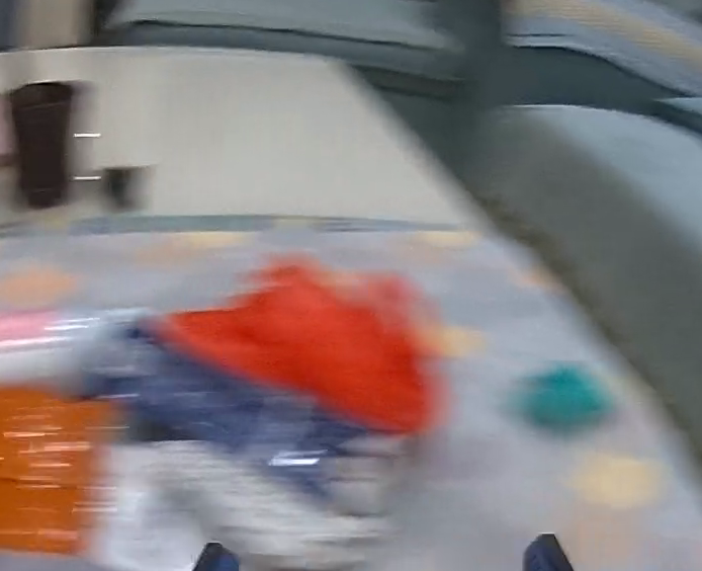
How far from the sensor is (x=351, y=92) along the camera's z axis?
0.897 m

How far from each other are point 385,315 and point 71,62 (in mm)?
832

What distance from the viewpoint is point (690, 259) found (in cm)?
68.2

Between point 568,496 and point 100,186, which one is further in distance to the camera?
point 100,186

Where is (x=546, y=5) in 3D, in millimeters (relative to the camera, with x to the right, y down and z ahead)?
(345, -529, 1029)

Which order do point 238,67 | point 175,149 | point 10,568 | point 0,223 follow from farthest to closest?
point 238,67 → point 175,149 → point 0,223 → point 10,568

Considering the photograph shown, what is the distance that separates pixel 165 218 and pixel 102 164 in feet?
0.438

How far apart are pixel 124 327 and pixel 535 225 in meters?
0.859

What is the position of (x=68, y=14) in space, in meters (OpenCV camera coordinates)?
(-0.980, -0.986, 1.883)

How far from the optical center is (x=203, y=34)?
3.548 feet

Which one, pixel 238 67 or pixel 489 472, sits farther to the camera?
pixel 238 67

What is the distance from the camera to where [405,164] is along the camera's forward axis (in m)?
0.676

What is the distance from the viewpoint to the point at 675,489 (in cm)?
32.0

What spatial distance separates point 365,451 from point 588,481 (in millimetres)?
154

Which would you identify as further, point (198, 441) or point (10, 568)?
point (198, 441)

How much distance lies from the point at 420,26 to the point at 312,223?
3.473ft

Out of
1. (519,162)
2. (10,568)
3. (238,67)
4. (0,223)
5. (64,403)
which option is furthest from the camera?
(519,162)

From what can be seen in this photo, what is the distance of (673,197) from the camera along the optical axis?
753mm

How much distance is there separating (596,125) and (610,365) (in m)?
0.685

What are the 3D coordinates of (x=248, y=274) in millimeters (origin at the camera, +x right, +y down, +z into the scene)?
(-71, -8, 427)

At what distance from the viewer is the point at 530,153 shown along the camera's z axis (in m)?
1.024

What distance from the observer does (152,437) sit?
23.8cm

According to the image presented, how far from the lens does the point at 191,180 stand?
54.9 centimetres
